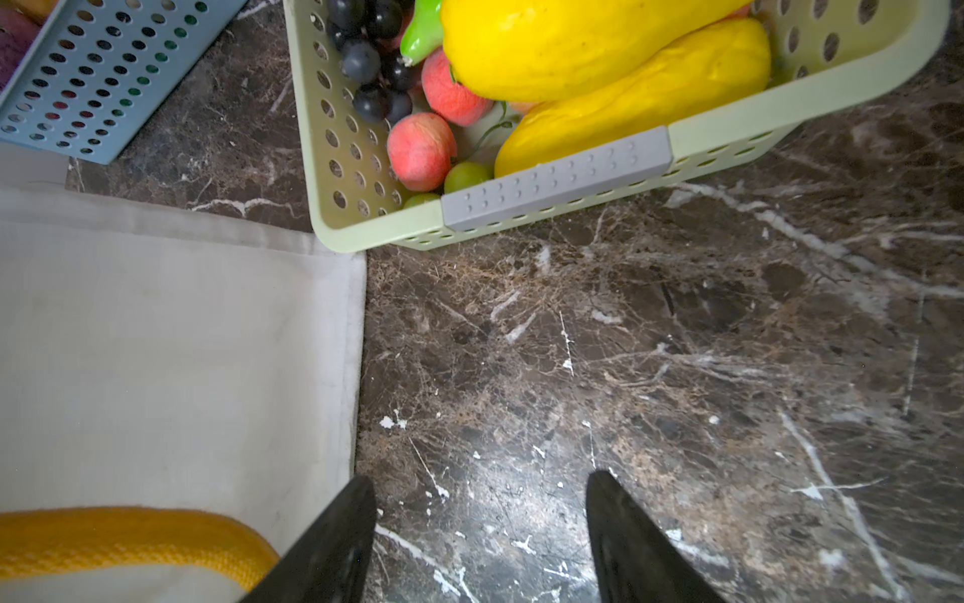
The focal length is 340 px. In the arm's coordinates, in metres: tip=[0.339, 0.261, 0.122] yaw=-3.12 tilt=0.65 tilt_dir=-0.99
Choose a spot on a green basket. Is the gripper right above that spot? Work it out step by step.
Green basket: at (848, 46)
Going straight down, the gripper lands at: (548, 403)
Offset right in the image ≈ 0.108 m
Offset up in the image ≈ 0.124 m
Image right, in the arm's axes = (cos(yaw), sin(yaw)) = (cos(-3.12), sin(-3.12)) = (-1.000, -0.022)
Image up, in the arm's axes = (-sin(yaw), cos(yaw)) = (0.022, -1.000)
Move = offset right · image right + offset up · image up = 0.108 · (-1.000, -0.022) + 0.124 · (0.022, -1.000) = (-0.105, -0.126) m
New position = tip + move = (0.339, 0.261) + (-0.105, -0.126) = (0.234, 0.135) m
Distance to move = √((-0.105)² + (-0.126)²) = 0.164 m
Lined up (within 0.02 m)? 0.164 ≥ 0.02, so no
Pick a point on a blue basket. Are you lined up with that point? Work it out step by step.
Blue basket: at (112, 53)
Going straight down, the gripper lands at: (548, 403)
Offset right in the image ≈ -0.343 m
Offset up in the image ≈ 0.254 m
Image right, in the arm's axes = (cos(yaw), sin(yaw)) = (cos(-3.12), sin(-3.12)) = (-1.000, -0.022)
Image up, in the arm's axes = (-sin(yaw), cos(yaw)) = (0.022, -1.000)
Move = offset right · image right + offset up · image up = -0.343 · (-1.000, -0.022) + 0.254 · (0.022, -1.000) = (0.349, -0.246) m
New position = tip + move = (0.339, 0.261) + (0.349, -0.246) = (0.688, 0.015) m
Distance to move = √(0.349² + (-0.246)²) = 0.427 m
Lined up (within 0.02 m)? 0.427 ≥ 0.02, so no
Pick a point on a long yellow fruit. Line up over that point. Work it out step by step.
Long yellow fruit: at (711, 68)
Going straight down, the gripper lands at: (548, 403)
Offset right in the image ≈ 0.074 m
Offset up in the image ≈ 0.135 m
Image right, in the arm's axes = (cos(yaw), sin(yaw)) = (cos(-3.12), sin(-3.12)) = (-1.000, -0.022)
Image up, in the arm's axes = (-sin(yaw), cos(yaw)) = (0.022, -1.000)
Move = offset right · image right + offset up · image up = 0.074 · (-1.000, -0.022) + 0.135 · (0.022, -1.000) = (-0.071, -0.137) m
New position = tip + move = (0.339, 0.261) + (-0.071, -0.137) = (0.268, 0.124) m
Distance to move = √((-0.071)² + (-0.137)²) = 0.154 m
Lined up before the move (within 0.02 m)? 0.154 ≥ 0.02, so no
